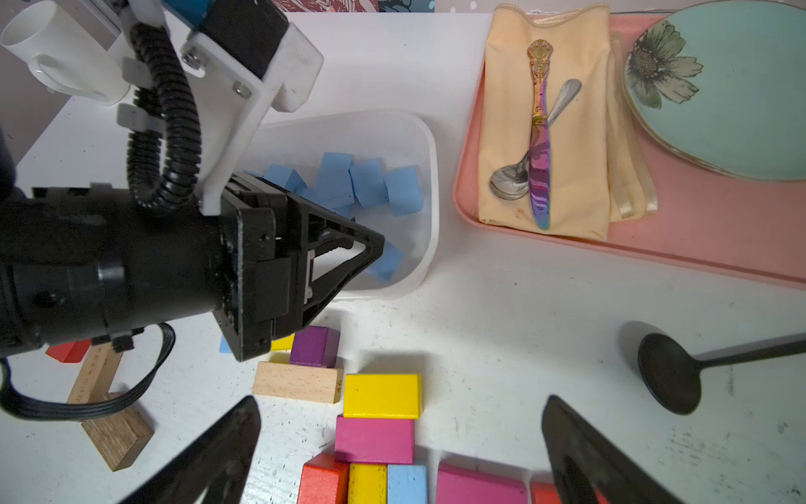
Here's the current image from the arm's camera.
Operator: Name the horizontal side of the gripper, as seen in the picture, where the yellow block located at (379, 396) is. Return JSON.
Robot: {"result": "left"}
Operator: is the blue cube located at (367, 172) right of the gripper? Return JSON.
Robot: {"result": false}
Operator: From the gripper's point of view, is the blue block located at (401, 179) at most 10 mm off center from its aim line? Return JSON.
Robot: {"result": false}
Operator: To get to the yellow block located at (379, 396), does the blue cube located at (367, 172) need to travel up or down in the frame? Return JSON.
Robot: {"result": "down"}
